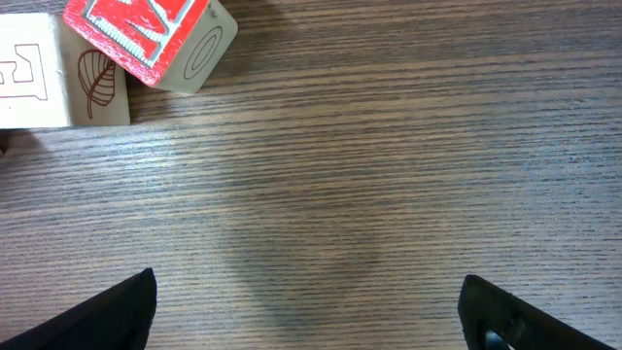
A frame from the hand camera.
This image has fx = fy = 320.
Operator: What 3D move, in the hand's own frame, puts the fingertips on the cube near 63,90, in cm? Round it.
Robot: Left: 7 cm, up: 6 cm, forward: 2 cm
